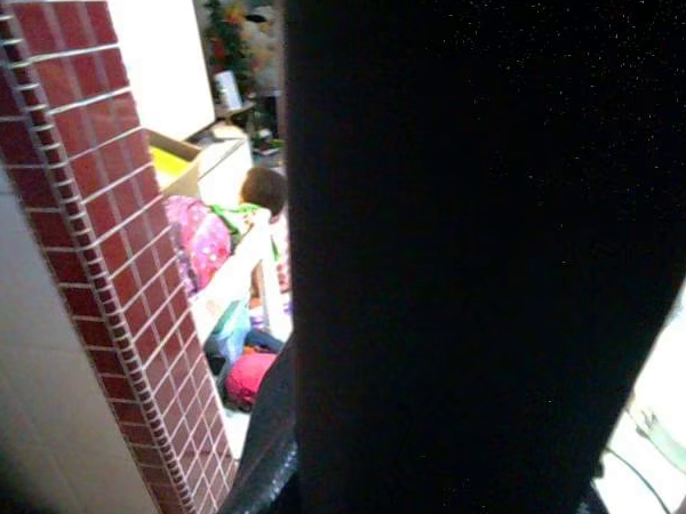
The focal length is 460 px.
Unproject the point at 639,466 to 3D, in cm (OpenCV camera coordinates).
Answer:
(62.3, 44.0, 97.2)

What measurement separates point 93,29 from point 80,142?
127mm

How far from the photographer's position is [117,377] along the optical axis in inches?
24.38

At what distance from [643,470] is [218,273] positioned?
3.189 feet

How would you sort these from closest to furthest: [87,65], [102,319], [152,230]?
[87,65], [102,319], [152,230]

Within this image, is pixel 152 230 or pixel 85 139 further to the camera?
pixel 152 230

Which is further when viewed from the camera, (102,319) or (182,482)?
(182,482)

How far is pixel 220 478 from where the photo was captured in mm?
896

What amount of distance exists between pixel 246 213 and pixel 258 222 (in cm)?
3.9

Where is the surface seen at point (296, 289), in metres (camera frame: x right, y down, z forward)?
(-0.006, 0.004, 0.061)

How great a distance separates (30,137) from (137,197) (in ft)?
0.515

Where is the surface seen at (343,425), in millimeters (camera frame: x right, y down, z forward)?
(0, 25, 70)

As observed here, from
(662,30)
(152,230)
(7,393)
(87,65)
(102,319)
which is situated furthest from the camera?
(7,393)

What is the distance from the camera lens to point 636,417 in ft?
3.399

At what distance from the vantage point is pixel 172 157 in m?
1.142

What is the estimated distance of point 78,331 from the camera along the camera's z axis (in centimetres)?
58.9

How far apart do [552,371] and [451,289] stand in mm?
18

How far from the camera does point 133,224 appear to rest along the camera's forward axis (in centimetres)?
59.1

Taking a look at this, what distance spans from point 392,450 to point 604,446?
30mm

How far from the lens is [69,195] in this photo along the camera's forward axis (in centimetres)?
48.3

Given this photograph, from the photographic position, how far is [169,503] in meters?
0.782

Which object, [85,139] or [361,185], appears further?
[85,139]

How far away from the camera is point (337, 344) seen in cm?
6.4
